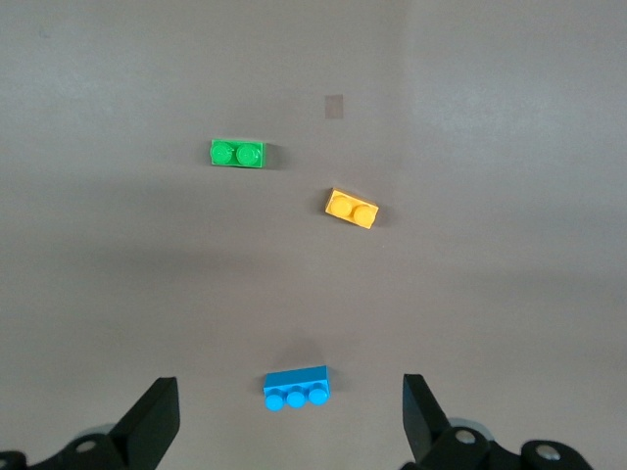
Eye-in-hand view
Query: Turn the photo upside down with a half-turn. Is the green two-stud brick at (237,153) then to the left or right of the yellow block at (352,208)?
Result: Right
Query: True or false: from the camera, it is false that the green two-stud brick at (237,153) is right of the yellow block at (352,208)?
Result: True
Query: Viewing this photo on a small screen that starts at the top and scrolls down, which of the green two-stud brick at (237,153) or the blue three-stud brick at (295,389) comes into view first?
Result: The green two-stud brick
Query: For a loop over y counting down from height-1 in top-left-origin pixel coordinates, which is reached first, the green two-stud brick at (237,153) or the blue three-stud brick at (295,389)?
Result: The blue three-stud brick
